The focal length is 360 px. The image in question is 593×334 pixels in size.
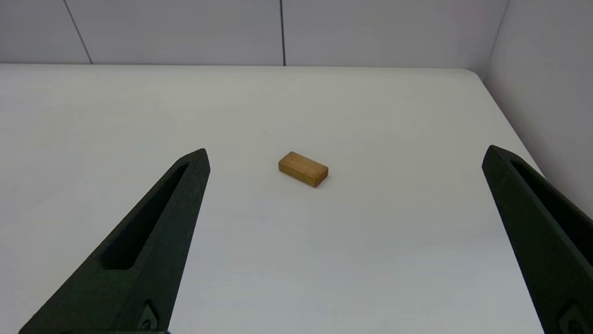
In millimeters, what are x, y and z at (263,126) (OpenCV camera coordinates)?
(-51, -62, 553)

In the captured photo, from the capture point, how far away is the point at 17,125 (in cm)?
58.5

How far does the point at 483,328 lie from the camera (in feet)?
0.96

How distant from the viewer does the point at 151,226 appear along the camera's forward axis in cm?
9.3

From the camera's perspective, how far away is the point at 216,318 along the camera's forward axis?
1.021 ft

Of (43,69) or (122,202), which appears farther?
(43,69)

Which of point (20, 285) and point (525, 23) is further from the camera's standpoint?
point (525, 23)

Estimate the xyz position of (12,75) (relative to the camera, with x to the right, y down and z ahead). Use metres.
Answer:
(-0.564, -0.182, 0.733)

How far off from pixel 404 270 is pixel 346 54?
18.47 inches

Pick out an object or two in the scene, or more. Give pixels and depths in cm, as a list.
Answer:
- tabletop (69, 139): 54.8 cm
- rectangular block (303, 168): 44.2 cm

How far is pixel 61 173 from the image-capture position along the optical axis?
0.48 metres

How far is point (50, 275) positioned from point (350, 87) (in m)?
0.51

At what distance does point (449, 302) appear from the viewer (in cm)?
31.2

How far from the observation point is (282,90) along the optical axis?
646mm

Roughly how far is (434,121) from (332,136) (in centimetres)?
16.6

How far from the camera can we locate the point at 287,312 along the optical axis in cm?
31.2

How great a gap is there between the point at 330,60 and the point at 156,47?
0.34 m

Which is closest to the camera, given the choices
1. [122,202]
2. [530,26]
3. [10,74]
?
[122,202]
